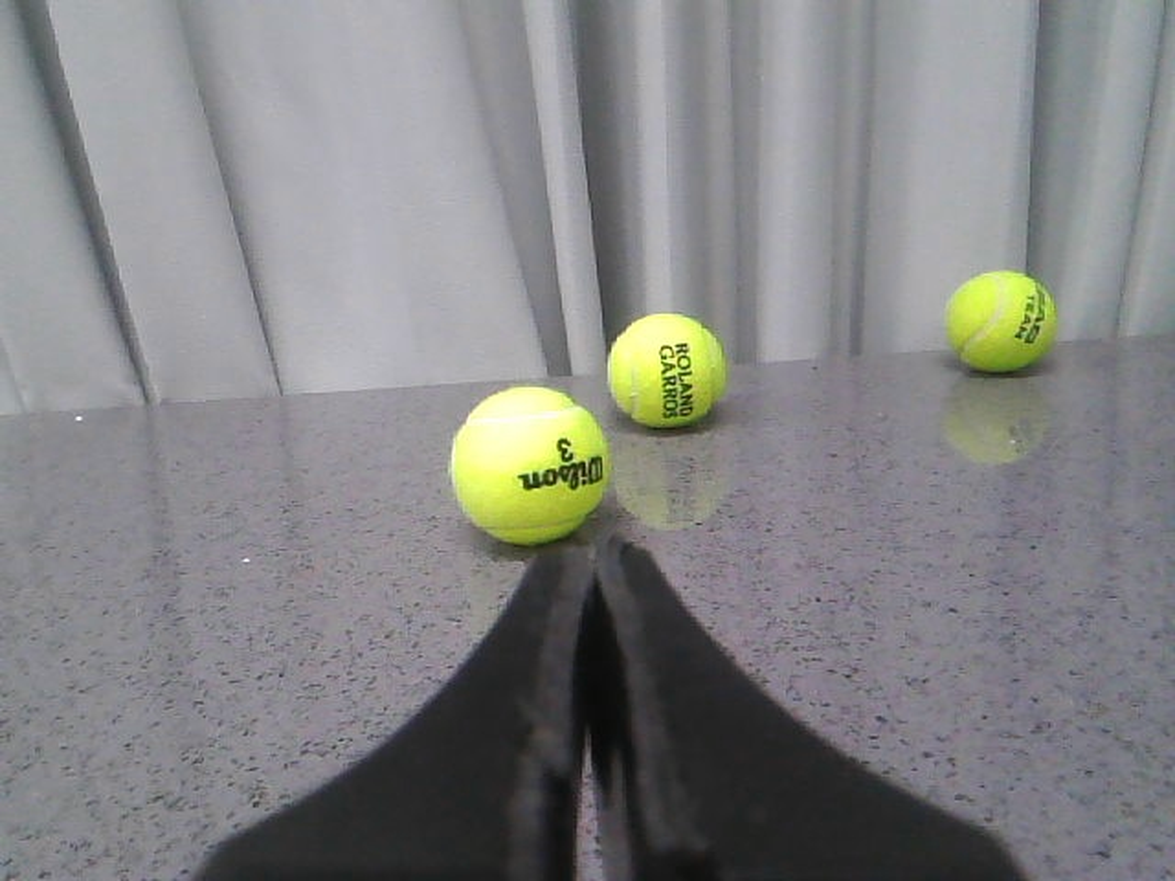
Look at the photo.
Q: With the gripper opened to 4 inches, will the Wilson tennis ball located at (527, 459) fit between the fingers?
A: Yes.
